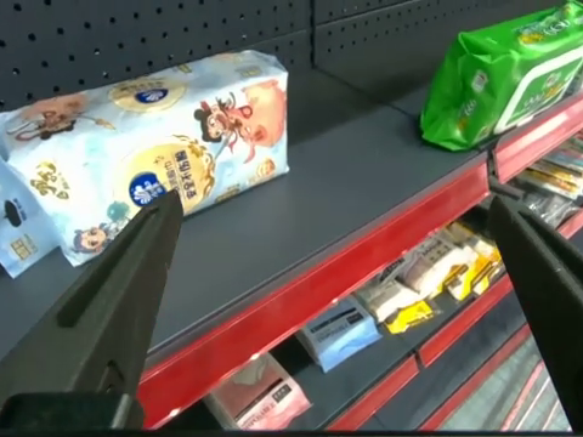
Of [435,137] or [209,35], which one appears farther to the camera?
[209,35]

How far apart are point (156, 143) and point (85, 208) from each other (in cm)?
6.5

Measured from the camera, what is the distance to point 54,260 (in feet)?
1.045

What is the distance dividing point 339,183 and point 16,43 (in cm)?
33.2

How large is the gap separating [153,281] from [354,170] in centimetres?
29.5

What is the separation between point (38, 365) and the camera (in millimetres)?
70

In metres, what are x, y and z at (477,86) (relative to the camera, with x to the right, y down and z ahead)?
(0.165, -0.116, 0.346)

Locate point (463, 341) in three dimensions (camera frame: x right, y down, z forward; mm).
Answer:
(443, 317, 999)

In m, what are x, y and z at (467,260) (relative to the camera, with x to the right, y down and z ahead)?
(0.318, 0.076, 0.704)

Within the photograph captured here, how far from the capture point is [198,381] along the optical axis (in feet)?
0.884

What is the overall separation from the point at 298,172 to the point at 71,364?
1.049ft

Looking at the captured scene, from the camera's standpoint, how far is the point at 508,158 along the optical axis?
405 mm

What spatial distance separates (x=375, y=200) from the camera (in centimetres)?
34.3

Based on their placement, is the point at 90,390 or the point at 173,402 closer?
the point at 90,390

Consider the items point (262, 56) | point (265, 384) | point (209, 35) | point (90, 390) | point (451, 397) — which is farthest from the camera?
point (451, 397)

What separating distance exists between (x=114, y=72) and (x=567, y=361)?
47.8 cm

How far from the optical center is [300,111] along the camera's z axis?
0.468 meters

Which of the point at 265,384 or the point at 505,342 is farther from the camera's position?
the point at 505,342

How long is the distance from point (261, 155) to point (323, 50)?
1.010 ft

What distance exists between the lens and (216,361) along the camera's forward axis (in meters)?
0.274

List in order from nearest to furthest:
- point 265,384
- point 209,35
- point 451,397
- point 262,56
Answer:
1. point 262,56
2. point 209,35
3. point 265,384
4. point 451,397

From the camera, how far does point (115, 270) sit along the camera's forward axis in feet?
0.311

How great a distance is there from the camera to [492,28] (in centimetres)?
37.0
